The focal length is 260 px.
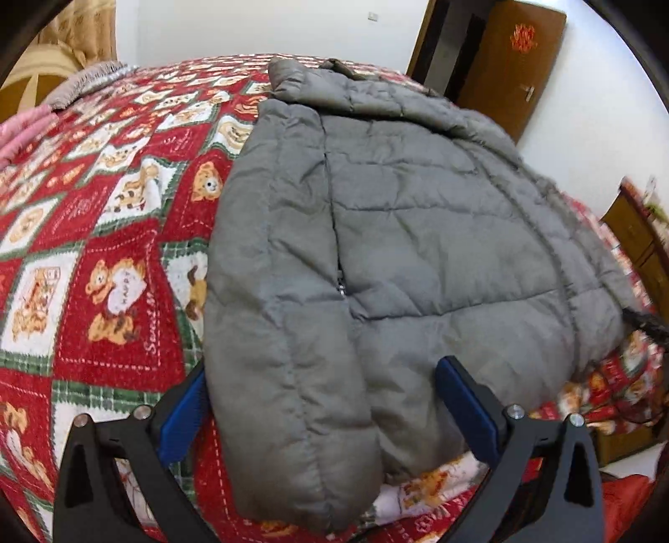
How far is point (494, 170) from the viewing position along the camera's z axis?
0.676 feet

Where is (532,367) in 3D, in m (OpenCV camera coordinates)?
(0.105, 0.044, 0.093)

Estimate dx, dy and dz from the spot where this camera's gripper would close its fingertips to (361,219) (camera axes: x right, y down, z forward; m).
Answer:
(0.019, -0.069, 0.007)

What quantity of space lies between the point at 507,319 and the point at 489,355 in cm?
2.5

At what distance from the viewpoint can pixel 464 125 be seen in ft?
0.85

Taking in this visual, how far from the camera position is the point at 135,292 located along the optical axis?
104 millimetres

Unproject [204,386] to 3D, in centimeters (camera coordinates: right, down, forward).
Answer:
(-4.7, 4.0, 8.3)

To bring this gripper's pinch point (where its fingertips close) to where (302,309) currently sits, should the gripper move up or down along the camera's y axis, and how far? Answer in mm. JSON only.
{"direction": "up", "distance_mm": 25}

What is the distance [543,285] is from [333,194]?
0.15 meters

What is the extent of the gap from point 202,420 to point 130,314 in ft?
0.22

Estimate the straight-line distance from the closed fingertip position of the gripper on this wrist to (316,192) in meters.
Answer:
0.09

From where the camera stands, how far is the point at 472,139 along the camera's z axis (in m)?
0.25

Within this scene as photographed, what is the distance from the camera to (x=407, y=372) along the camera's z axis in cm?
9.0

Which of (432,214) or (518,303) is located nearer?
(518,303)

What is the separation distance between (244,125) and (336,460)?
0.862 feet

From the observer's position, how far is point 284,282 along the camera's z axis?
97 mm

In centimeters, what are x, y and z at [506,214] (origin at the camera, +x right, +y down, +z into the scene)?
(14.3, -5.4, 16.2)

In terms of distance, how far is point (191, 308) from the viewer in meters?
0.11

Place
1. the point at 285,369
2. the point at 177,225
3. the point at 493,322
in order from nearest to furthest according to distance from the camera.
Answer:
the point at 285,369, the point at 493,322, the point at 177,225

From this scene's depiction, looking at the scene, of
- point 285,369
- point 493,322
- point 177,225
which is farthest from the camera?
point 177,225

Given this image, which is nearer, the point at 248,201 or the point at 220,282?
the point at 220,282

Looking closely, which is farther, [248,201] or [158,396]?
[248,201]

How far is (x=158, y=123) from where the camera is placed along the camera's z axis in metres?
0.22

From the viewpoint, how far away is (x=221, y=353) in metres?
0.08

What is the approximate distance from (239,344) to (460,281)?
0.338 feet

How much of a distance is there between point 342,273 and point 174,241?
0.314 feet

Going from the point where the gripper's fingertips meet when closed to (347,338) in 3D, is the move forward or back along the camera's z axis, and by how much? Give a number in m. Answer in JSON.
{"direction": "back", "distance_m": 0.042}
